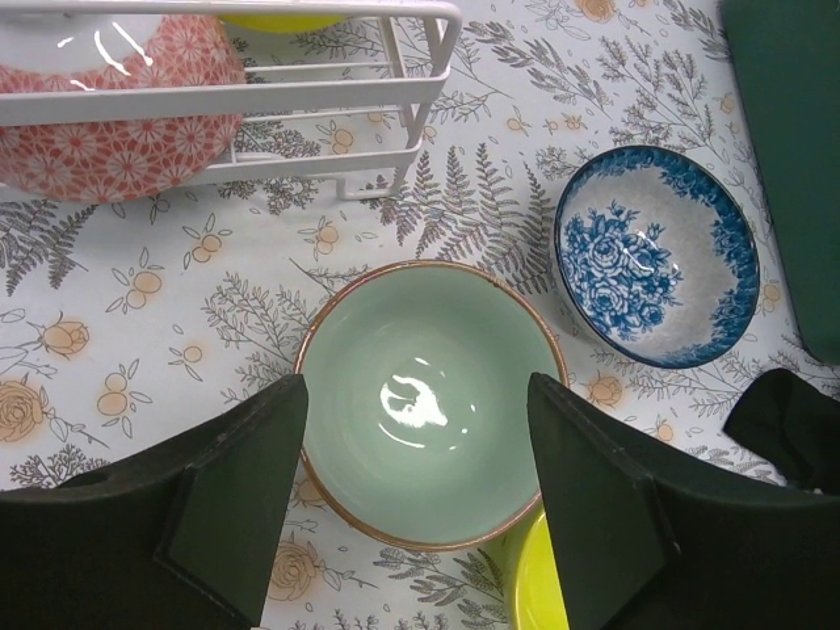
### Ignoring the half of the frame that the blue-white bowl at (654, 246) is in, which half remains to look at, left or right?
Left.

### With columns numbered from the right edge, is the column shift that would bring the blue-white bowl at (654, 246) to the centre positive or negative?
Positive.

